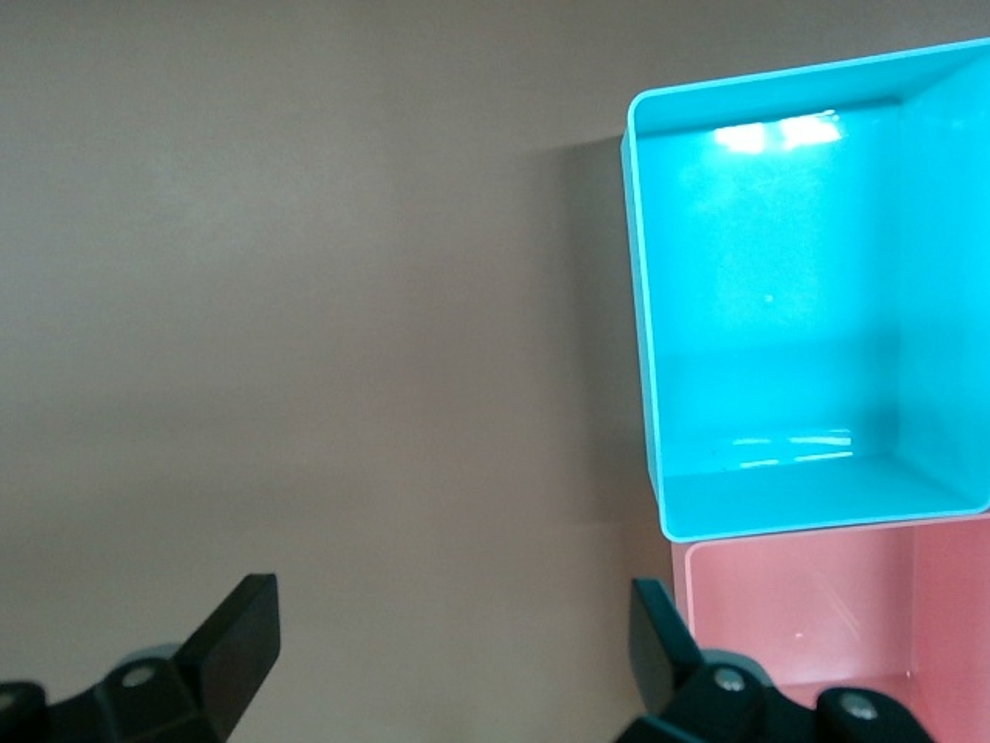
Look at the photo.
To be in line with the blue bin seen at column 774, row 310, the fingertips should slide 24.8 centimetres right.
The remaining forward travel before the fingers are even with the blue bin seen at column 774, row 310 is 35.0 centimetres.
